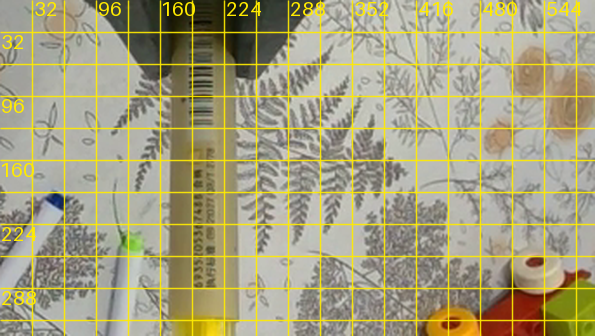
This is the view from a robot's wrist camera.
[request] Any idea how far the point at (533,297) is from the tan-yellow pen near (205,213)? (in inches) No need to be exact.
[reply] 14 inches.
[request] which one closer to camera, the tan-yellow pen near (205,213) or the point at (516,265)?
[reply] The tan-yellow pen near (205,213).
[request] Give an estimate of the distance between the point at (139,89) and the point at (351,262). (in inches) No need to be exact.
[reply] 6 inches.
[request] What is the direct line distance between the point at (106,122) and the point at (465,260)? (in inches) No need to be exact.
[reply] 9 inches.
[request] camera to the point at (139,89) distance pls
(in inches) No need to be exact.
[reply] 12 inches.
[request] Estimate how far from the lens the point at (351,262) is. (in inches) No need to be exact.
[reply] 15 inches.
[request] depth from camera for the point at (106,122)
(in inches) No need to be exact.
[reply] 12 inches.
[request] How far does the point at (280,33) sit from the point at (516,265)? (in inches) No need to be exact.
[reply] 14 inches.
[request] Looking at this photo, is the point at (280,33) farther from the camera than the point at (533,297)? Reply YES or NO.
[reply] NO.
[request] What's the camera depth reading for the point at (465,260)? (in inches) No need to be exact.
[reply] 17 inches.
